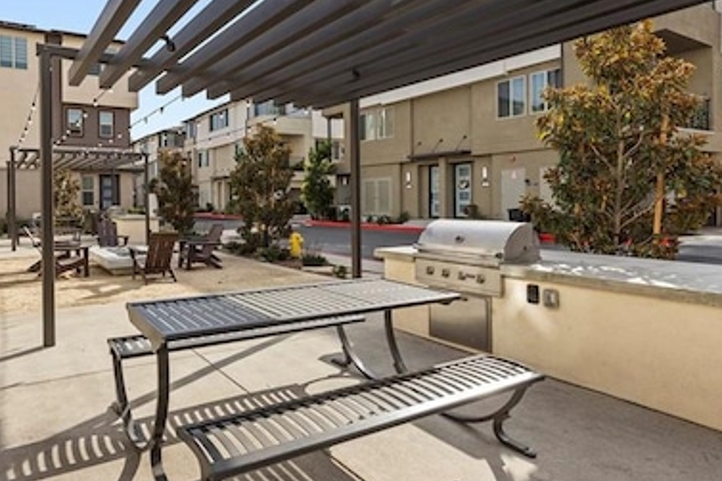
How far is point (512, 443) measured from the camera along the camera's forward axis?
370cm

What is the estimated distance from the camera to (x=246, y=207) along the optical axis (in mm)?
13841

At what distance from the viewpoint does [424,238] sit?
583 cm

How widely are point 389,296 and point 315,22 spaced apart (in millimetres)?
2438

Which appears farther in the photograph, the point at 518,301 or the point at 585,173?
the point at 585,173

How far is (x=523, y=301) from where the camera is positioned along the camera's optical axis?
5099 millimetres

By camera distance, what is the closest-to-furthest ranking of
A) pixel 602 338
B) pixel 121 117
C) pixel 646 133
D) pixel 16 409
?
pixel 16 409
pixel 602 338
pixel 646 133
pixel 121 117

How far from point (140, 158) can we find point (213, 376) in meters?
11.3

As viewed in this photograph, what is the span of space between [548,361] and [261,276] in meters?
6.68

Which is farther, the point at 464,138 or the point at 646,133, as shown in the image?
the point at 464,138

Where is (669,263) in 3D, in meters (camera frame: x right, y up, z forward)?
(2.77, -0.17, 5.43)

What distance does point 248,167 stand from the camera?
13.4m

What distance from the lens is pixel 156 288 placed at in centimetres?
905

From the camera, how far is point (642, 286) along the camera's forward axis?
4.28 m

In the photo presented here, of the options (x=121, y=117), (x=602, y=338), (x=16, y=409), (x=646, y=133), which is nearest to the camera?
(x=16, y=409)

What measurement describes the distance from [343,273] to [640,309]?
7557 millimetres

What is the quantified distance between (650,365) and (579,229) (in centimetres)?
323

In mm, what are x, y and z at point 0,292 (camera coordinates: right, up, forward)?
(-6386, -943, 8234)

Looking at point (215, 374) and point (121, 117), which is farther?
point (121, 117)

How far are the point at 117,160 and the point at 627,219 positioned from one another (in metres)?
13.3

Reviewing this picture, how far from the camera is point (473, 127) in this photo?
24640 millimetres

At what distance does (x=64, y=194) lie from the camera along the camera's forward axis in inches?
754

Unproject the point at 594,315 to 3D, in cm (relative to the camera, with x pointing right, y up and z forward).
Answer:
(183, -58, 468)
